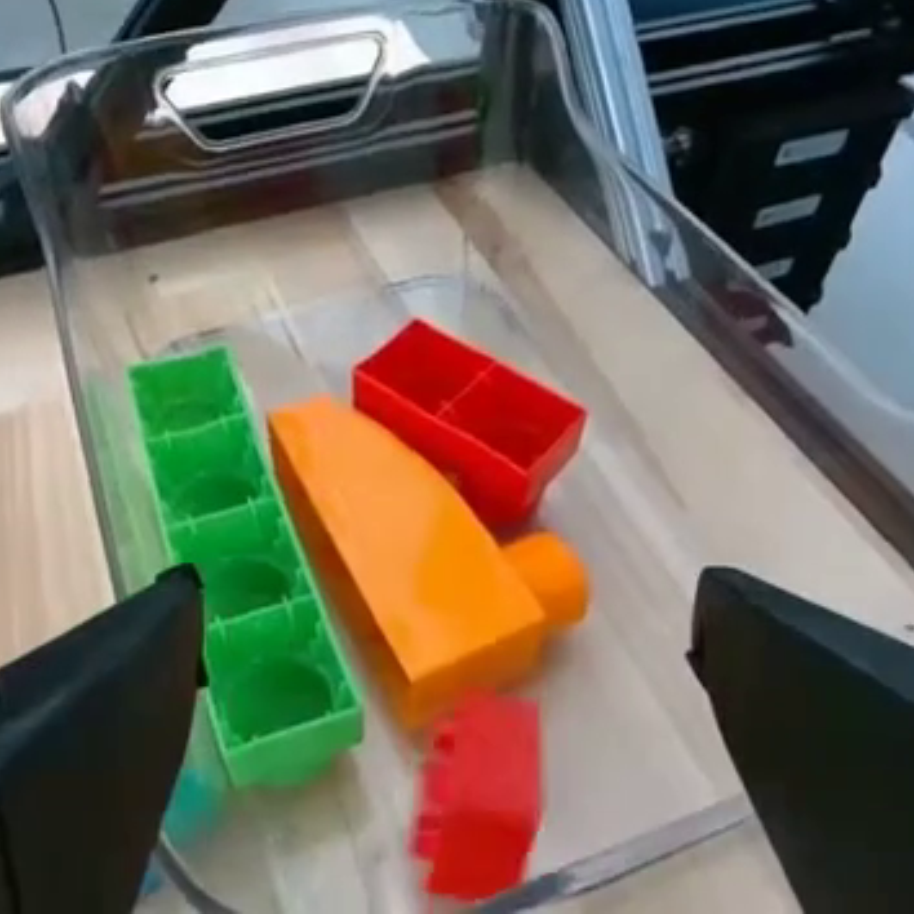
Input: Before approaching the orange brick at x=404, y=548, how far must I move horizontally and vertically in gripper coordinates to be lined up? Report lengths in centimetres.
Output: 0.4 centimetres left and 3.9 centimetres down.
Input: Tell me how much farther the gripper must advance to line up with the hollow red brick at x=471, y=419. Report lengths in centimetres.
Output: Around 13.3 centimetres.
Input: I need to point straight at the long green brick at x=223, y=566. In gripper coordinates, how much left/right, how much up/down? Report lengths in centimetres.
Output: 5.0 centimetres left and 4.2 centimetres down.
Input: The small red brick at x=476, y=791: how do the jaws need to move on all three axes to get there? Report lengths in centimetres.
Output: 1.0 centimetres right, 7.0 centimetres down and 4.4 centimetres forward.
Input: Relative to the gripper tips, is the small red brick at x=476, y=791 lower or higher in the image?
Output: Lower.
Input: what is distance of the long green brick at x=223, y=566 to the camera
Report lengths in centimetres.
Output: Around 21.0 centimetres.
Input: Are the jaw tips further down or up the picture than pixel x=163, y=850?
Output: Up.
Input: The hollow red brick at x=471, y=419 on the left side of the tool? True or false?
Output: False.
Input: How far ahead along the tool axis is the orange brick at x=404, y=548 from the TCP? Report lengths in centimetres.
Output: Around 9.6 centimetres.
